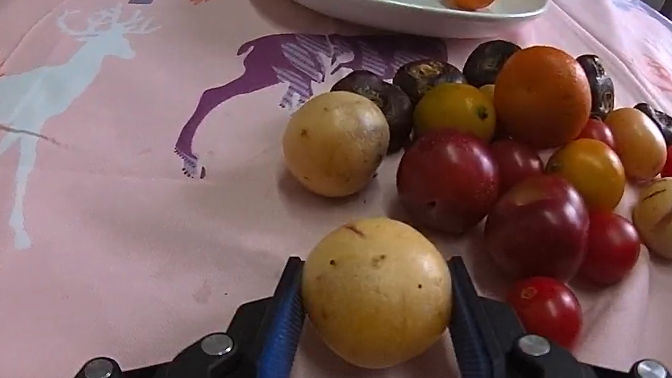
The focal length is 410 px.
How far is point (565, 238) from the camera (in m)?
0.123
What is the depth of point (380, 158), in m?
0.154
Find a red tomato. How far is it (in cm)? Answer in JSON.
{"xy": [545, 307], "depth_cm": 10.8}
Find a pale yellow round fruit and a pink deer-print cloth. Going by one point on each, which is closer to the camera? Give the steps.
Pale yellow round fruit: at (378, 286), depth: about 9.4 cm
Pink deer-print cloth: at (81, 188), depth: about 14.4 cm
Depths: 9.4 < 14.4
Closer to the camera: pale yellow round fruit
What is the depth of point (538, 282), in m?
0.117
